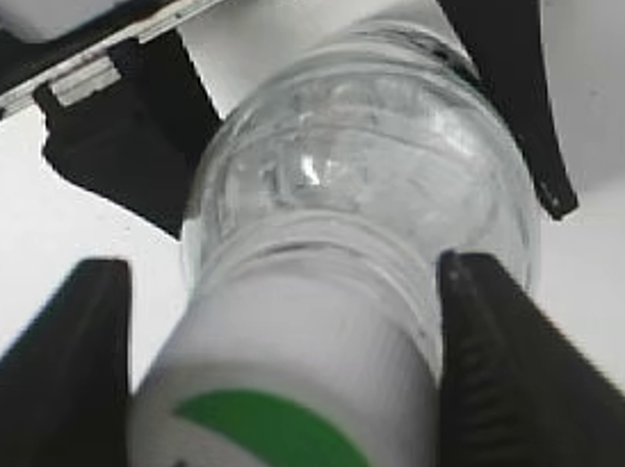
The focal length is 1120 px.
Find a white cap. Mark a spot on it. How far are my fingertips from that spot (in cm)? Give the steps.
Where the fingertips would meet: pixel (289, 343), depth ≈ 12.1 cm
White cap: pixel (281, 443), depth ≈ 10.8 cm
Forward = object depth - fingertip depth = 10.8 - 12.1 = -1.3 cm
Right of the fingertips ≈ -0.1 cm
Down from the fingertips ≈ 0.7 cm
Total distance = √(forward² + right² + down²) = √((-1.3)² + (-0.1)² + 0.7²) = 1.5 cm
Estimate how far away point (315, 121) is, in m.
0.168
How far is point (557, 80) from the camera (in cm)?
28.0
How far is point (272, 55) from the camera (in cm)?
28.8
